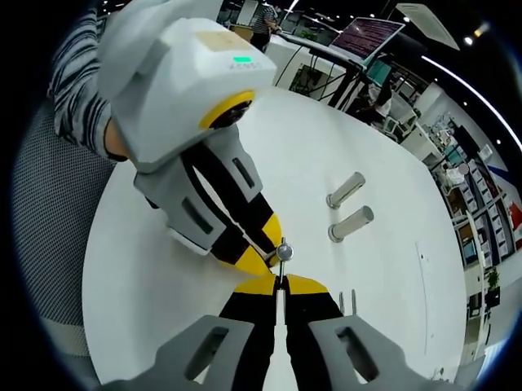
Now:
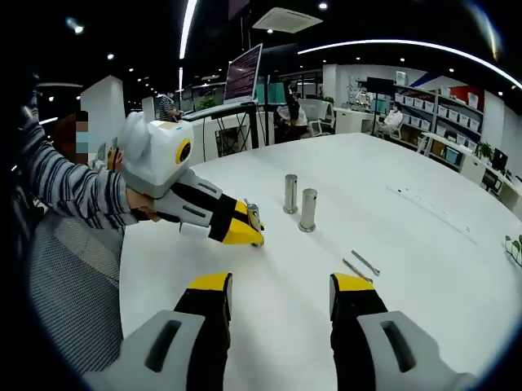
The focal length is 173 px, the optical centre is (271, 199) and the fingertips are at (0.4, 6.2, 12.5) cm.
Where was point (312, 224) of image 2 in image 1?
[342, 237]
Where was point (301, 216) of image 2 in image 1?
[340, 223]
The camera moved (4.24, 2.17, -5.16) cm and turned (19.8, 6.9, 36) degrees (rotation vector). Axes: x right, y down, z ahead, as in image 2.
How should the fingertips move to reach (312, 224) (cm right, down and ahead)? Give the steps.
In image 1: (342, 237)
Lens distortion: too large to triangulate
Depth ≈ 25.4 cm
Right of the camera ≈ 6.2 cm
Down from the camera ≈ 3.8 cm
Offset = (right, down, depth) - fingertips = (6.2, 3.8, 25.4) - (0.4, 6.2, 12.5) = (5.8, -2.4, 12.9) cm
Is that point where the fingertips would close? no
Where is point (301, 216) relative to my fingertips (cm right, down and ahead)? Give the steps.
In image 1: (340, 223)
Lens distortion: too large to triangulate
Depth ≈ 25.2 cm
Right of the camera = (x - centre x) × depth / focal length = (301 - 271) × 25.2 / 173 = 4.4 cm
Down from the camera = (y - centre y) × depth / focal length = (216 - 199) × 25.2 / 173 = 2.5 cm
Offset = (right, down, depth) - fingertips = (4.4, 2.5, 25.2) - (0.4, 6.2, 12.5) = (4.0, -3.7, 12.7) cm
Is that point where the fingertips would close? no
